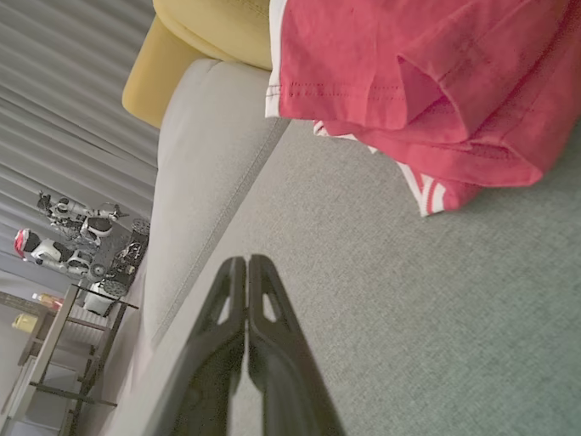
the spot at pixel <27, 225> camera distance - 366 cm
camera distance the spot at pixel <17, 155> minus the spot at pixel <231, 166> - 276 cm
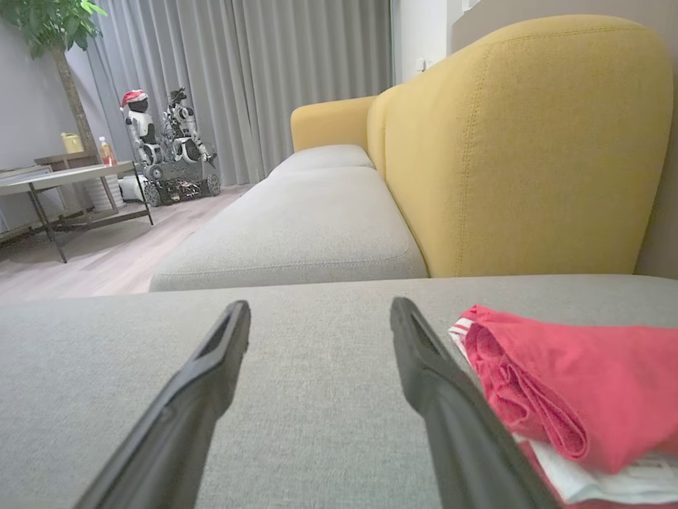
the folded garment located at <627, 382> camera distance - 20 cm
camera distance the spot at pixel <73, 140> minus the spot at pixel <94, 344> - 234 cm
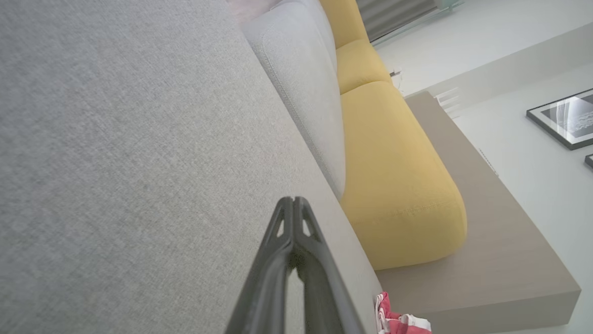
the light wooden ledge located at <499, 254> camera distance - 81 cm
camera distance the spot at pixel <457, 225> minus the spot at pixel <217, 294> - 60 cm
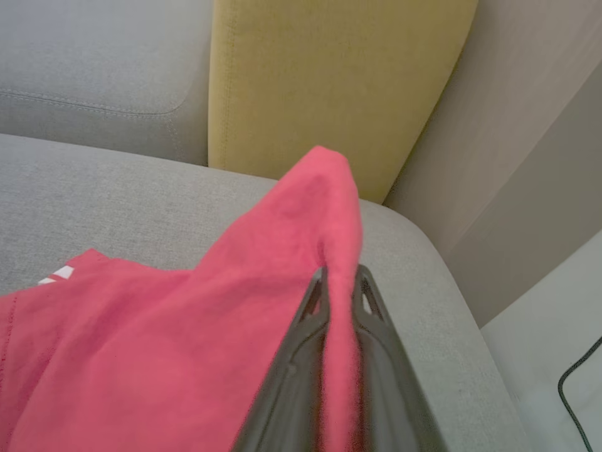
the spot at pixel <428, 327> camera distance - 27 cm
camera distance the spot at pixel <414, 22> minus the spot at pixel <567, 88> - 8 cm
